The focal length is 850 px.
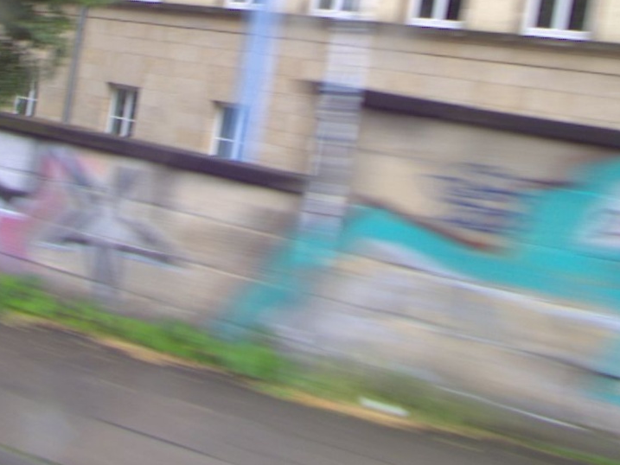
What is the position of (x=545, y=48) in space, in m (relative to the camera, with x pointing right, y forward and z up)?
(4.15, 15.38, 3.16)

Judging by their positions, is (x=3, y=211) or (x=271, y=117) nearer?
(x=3, y=211)

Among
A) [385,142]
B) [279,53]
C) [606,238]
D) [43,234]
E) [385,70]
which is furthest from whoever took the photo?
[279,53]

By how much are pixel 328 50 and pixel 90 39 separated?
23.6 feet

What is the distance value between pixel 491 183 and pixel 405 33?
12406mm

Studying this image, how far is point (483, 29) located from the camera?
16.2 m

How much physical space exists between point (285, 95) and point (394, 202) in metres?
13.7

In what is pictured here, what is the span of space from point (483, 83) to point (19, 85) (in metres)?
9.09

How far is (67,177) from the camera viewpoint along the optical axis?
5.72 meters

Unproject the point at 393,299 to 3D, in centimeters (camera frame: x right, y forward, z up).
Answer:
(46, 496, -36)

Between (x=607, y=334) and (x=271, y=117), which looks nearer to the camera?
(x=607, y=334)

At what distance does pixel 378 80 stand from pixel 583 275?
13.0 metres

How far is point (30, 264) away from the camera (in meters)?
5.85

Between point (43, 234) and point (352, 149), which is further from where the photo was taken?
point (43, 234)

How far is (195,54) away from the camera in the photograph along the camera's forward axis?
1963 cm

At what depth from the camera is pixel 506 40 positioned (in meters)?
15.7

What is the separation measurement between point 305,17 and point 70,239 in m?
13.3

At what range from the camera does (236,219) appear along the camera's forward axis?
5284 millimetres

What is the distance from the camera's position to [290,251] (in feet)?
16.9

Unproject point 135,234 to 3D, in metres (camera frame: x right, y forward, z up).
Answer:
(-1.15, 5.53, -0.01)

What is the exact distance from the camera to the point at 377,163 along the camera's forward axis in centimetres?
496

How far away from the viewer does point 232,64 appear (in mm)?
19055

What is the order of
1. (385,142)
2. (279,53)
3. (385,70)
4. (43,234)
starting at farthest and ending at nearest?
1. (279,53)
2. (385,70)
3. (43,234)
4. (385,142)
